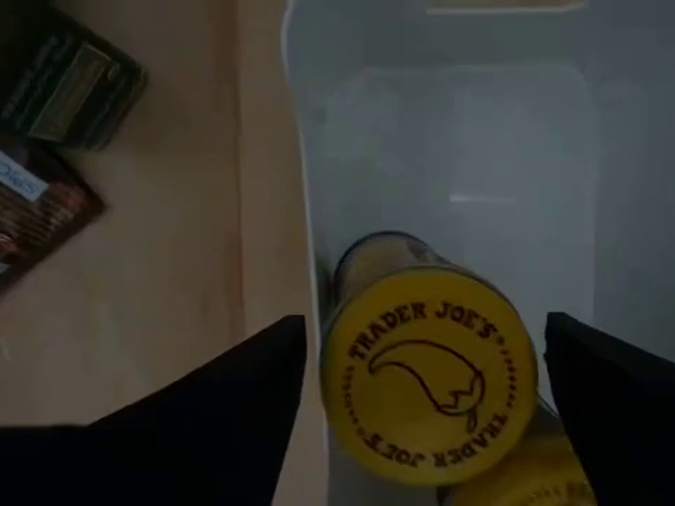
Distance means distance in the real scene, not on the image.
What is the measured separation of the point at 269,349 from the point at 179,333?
5.63 inches

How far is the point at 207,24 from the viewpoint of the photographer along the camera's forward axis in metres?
0.196

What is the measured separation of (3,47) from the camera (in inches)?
4.95

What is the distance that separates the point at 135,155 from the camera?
0.203 meters

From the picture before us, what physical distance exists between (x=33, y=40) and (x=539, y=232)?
0.649 ft

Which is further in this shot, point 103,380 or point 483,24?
point 103,380

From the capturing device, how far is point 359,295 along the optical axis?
97 mm

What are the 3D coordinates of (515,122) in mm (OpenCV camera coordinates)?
(81, -59, 199)

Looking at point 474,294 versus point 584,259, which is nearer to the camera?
point 474,294

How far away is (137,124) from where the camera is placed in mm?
201

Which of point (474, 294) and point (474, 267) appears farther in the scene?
point (474, 267)

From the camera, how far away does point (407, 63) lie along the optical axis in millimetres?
192

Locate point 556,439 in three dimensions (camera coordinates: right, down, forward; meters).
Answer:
(0.055, 0.047, 0.109)

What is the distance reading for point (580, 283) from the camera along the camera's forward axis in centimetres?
20.9

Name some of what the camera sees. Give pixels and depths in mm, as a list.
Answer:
- yellow-lidded jar (426, 375): 96 mm

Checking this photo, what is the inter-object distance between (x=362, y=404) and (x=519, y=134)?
154 mm

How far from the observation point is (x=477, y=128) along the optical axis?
0.200 m

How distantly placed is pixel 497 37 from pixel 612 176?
0.081 meters
